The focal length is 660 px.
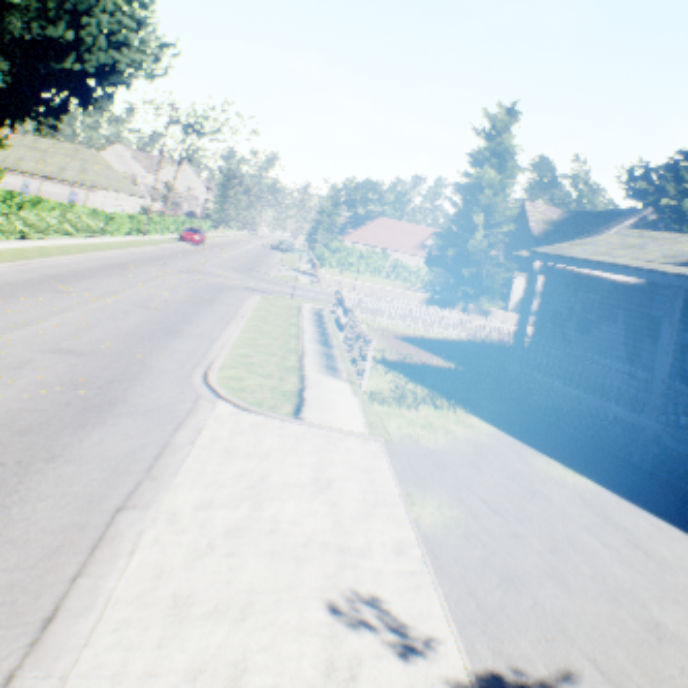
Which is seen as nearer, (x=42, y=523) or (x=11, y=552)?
(x=11, y=552)

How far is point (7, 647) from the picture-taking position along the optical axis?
5.91 m

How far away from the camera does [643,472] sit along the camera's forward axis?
567 inches

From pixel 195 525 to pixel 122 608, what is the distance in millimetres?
1732

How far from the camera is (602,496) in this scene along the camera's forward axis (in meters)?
12.2

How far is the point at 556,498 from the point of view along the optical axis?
11.6 m

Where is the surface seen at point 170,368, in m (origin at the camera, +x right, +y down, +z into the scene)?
(-3.73, 0.40, 15.57)

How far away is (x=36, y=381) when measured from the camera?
41.8 ft

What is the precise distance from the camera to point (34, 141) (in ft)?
264

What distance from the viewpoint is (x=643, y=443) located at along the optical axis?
48.4ft

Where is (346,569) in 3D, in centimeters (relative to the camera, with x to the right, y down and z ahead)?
(9, 239, 792)

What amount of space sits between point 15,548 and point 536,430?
11925 mm

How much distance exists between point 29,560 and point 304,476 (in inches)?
158

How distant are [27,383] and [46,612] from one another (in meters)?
6.99

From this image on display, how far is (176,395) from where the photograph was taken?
13471 mm

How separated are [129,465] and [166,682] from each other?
14.3 ft

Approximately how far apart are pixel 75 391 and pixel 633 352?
54.2 feet

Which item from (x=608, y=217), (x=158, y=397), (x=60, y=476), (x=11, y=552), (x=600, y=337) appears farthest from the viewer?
(x=608, y=217)

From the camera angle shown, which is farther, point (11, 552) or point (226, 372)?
point (226, 372)

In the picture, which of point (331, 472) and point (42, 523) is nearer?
point (42, 523)

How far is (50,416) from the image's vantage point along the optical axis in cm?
1112

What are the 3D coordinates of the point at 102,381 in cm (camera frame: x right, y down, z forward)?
(-445, 56, 1350)

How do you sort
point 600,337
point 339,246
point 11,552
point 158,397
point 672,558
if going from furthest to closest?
point 339,246 > point 600,337 > point 158,397 > point 672,558 > point 11,552
